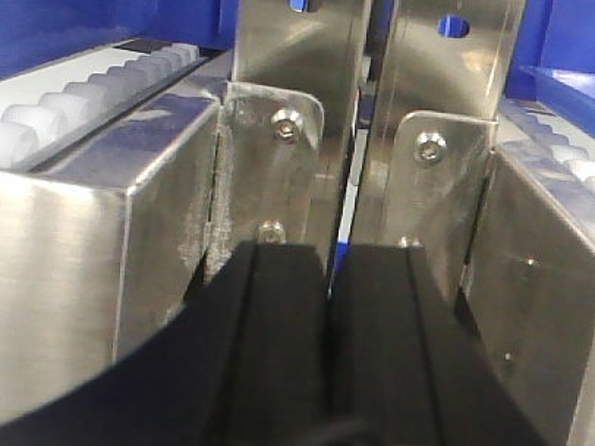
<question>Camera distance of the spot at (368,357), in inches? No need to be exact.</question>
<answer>It's about 3 inches away.</answer>
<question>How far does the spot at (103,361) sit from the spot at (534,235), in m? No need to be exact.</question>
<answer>Around 0.12 metres.</answer>
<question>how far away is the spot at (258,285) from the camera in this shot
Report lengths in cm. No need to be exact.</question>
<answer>Close to 10 centimetres.</answer>
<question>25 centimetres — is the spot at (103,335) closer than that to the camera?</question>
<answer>Yes.</answer>
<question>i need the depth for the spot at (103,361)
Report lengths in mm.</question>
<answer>The depth is 171 millimetres.</answer>
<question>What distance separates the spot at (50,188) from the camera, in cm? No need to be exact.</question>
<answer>About 16 centimetres from the camera.</answer>
